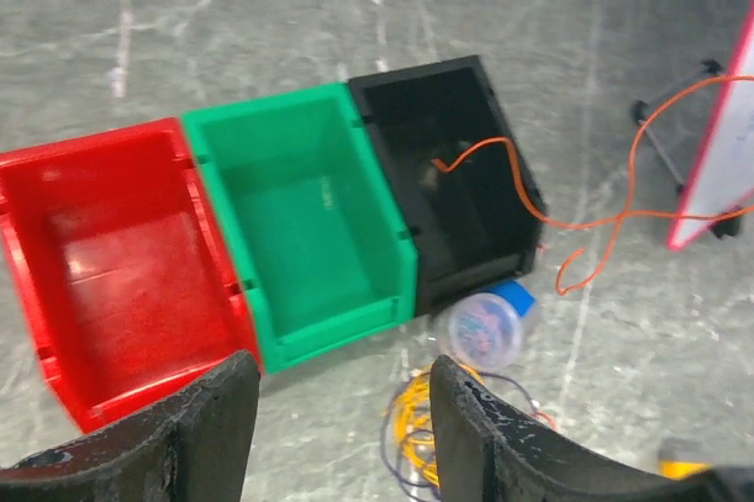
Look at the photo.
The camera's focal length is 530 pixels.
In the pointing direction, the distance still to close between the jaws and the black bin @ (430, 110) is 35.1 cm.
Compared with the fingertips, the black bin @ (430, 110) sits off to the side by 6.1 cm to the right.
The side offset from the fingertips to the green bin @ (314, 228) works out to 3.9 cm to the left.
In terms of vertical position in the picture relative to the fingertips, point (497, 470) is further down.
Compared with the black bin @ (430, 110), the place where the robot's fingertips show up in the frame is lower.
